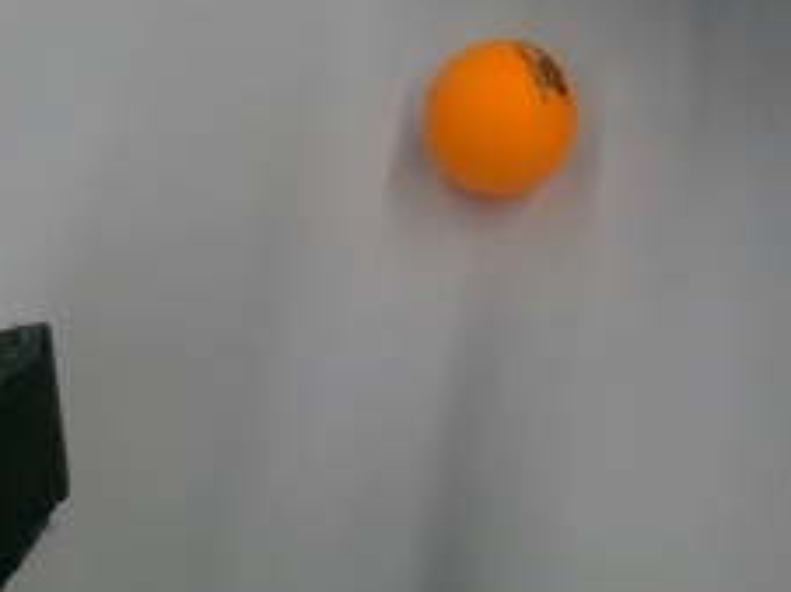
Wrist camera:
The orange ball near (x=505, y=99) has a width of 0.038 metres.
